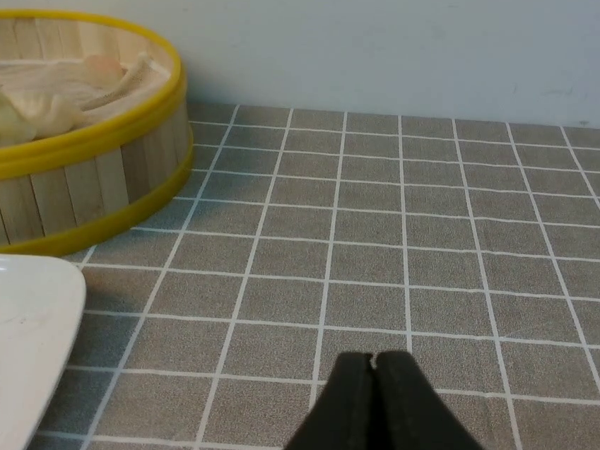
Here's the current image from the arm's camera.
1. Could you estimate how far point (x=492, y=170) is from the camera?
Maybe 0.487 metres.
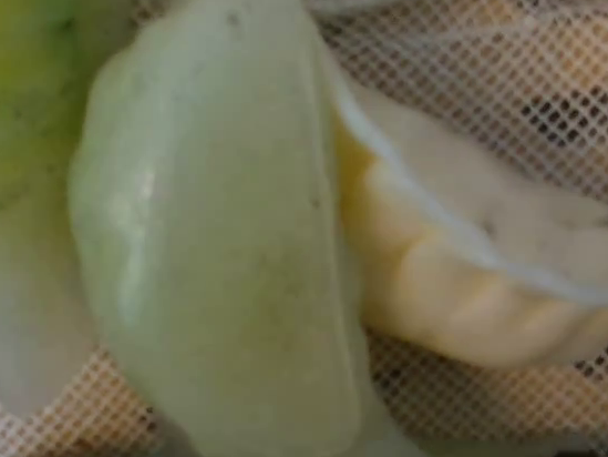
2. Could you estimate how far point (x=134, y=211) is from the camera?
Maybe 0.081 metres.
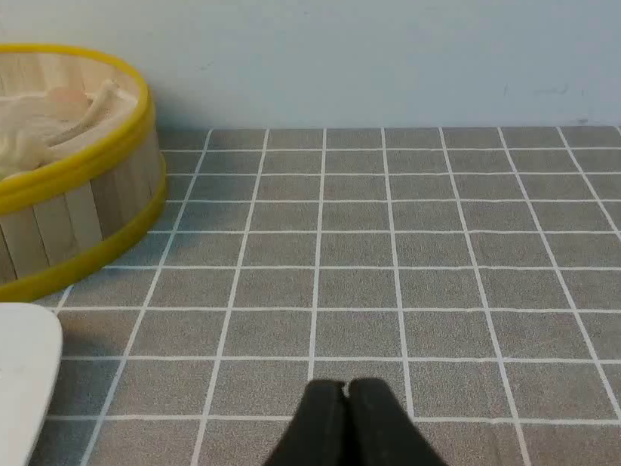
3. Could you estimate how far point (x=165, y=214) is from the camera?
Maybe 0.467 metres.
